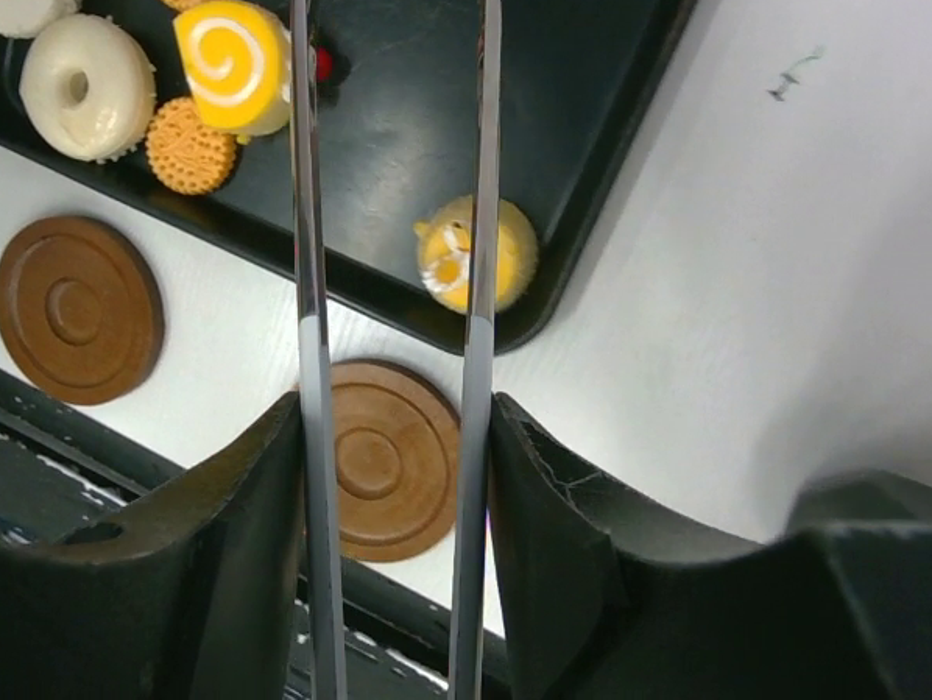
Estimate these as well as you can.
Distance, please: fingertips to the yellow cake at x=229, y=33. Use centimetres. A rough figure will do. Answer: 22 centimetres.
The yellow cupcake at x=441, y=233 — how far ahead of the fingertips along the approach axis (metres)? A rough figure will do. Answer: 0.14 metres.
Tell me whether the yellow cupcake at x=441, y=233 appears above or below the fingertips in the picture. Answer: Above.
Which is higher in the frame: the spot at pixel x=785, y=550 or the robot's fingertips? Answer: The robot's fingertips.
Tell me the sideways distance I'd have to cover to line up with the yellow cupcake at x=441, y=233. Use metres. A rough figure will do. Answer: Right by 0.02 metres.
